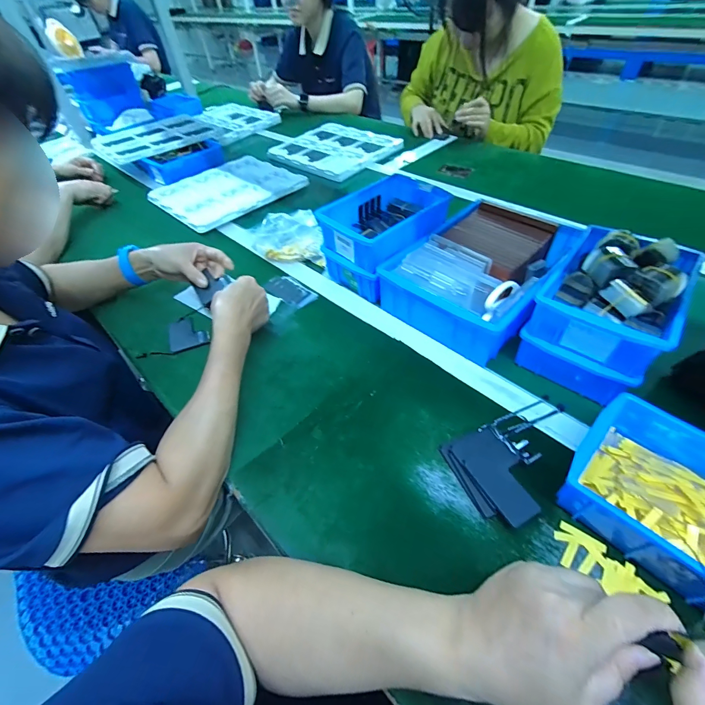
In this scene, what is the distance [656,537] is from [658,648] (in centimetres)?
10.6

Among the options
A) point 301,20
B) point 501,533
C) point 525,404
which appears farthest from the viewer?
point 301,20

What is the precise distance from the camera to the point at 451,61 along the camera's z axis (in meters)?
1.104

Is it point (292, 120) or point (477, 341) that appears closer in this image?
point (477, 341)

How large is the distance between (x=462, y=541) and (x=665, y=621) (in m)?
0.166

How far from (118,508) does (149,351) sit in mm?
302

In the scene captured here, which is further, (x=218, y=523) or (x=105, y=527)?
(x=218, y=523)

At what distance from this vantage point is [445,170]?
95.5cm

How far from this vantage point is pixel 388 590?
25.9 centimetres

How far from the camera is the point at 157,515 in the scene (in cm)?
32.3

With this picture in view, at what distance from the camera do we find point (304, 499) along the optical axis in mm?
375

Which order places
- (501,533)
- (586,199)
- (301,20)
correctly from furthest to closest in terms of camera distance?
(301,20) > (586,199) > (501,533)

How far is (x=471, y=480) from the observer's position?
1.202ft

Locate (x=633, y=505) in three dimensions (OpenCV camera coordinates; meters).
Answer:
(0.266, 0.145, 0.325)

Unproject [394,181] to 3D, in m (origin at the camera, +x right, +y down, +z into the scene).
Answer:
(0.078, -0.315, 0.631)

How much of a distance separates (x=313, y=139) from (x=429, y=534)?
1214mm

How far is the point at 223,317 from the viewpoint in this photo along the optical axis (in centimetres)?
44.1

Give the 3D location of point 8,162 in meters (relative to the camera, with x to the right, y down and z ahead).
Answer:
(-0.316, -0.175, 0.316)

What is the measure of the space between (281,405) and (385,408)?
13.7 centimetres

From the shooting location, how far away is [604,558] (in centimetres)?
32.0

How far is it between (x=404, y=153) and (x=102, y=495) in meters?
1.085

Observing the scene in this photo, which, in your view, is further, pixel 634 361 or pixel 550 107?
pixel 550 107

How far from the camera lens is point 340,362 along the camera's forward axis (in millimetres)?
506
